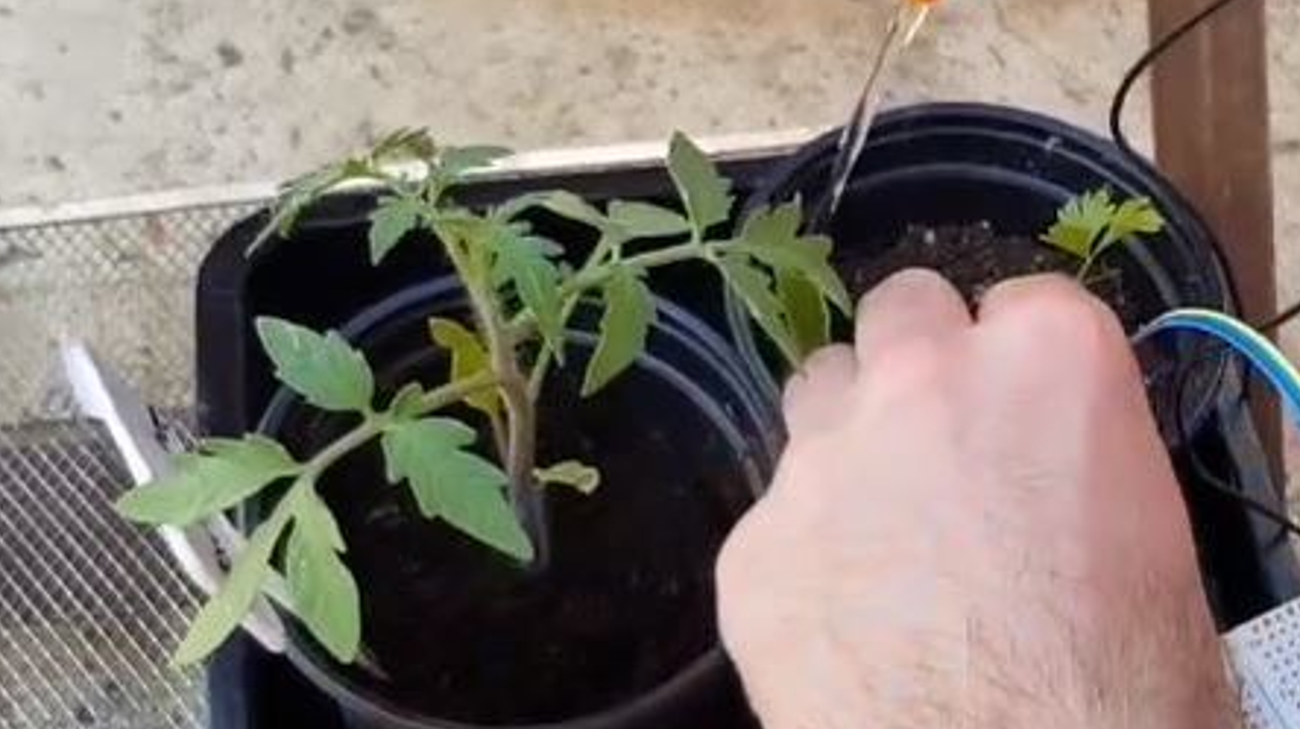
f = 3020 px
(1) camera to the small seedling located at (478,364) distance pls
Solution: ~695mm
(2) Please tell me the depth of the pot rim located at (601,715) as seen from the camera.
Solution: ~707mm
(3) How much does the small seedling located at (478,364) measure along its longest side?
Solution: ~168mm
